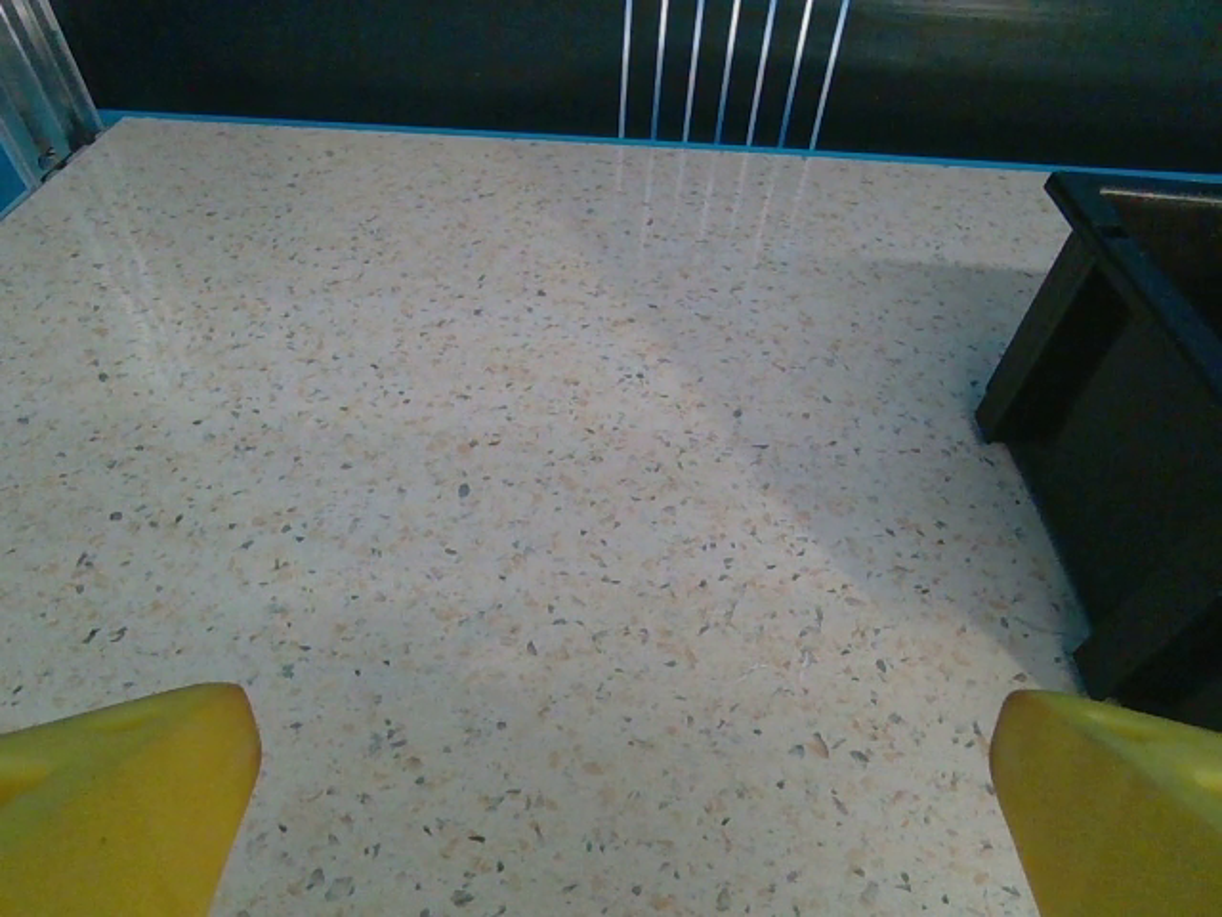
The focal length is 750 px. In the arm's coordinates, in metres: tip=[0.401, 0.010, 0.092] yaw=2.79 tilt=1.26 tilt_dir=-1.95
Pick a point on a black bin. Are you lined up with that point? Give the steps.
Black bin: at (1100, 402)
Spot straight below the gripper: (594, 908)
Error right in the picture: about 0.131 m
Error up in the picture: about 0.110 m
Picture right, in the arm's axes = (cos(yaw), sin(yaw)) = (cos(2.79), sin(2.79)) = (-0.939, 0.344)
Picture up, in the arm's axes = (-sin(yaw), cos(yaw)) = (-0.344, -0.939)
Move = error right * picture right + error up * picture up = 0.131 * (-0.939, 0.344) + 0.110 * (-0.344, -0.939) = (-0.161, -0.058) m
Goal = tip + move = (0.401, 0.010) + (-0.161, -0.058) = (0.240, -0.048) m
Distance to move = sqrt((-0.161)^2 + (-0.058)^2) = 0.171 m
Lined up (within 0.02 m)? 0.171 >= 0.02, so no
